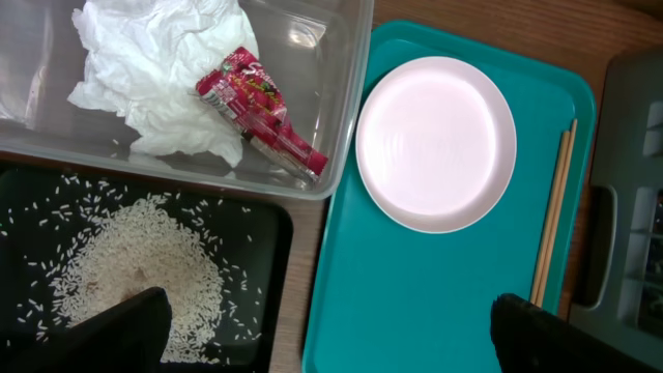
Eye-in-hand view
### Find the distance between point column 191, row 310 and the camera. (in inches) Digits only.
13.1

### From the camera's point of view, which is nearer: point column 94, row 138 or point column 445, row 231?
point column 94, row 138

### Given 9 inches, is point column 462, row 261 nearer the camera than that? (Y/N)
N

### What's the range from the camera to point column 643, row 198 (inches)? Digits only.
14.8

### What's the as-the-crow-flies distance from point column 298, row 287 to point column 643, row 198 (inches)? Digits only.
15.7

